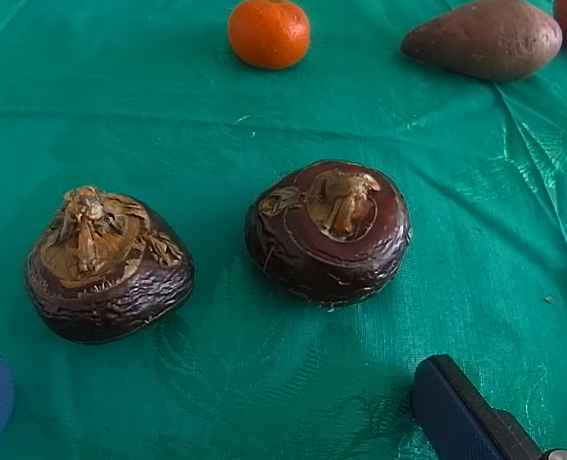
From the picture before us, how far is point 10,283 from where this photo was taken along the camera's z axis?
11.8cm

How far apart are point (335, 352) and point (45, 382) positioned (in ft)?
0.24

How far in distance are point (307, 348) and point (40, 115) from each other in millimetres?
126

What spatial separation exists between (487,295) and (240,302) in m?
0.07

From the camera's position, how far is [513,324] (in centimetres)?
13.0

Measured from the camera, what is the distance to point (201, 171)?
0.491 ft

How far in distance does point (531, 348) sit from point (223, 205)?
0.337 feet

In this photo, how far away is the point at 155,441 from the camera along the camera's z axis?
0.10 m

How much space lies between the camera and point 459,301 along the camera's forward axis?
5.22 inches

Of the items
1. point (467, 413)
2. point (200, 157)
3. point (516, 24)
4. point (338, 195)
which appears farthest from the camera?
point (516, 24)

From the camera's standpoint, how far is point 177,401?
0.11m

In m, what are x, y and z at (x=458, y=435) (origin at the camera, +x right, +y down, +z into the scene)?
(0.038, 0.043, 0.090)

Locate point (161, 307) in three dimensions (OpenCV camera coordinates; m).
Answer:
(-0.027, 0.017, 0.104)

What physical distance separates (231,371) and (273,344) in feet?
0.04

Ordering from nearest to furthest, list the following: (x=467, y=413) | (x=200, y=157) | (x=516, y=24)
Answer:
(x=467, y=413)
(x=200, y=157)
(x=516, y=24)

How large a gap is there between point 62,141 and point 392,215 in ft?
0.36

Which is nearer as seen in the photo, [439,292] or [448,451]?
[448,451]

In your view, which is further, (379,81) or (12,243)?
(379,81)

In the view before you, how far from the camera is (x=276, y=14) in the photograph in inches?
6.65

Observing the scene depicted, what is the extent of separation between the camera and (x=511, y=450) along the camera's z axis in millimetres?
75

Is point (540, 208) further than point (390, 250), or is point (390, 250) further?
point (540, 208)

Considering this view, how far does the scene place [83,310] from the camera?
9.4 cm

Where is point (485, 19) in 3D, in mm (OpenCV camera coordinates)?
(88, -87, 177)
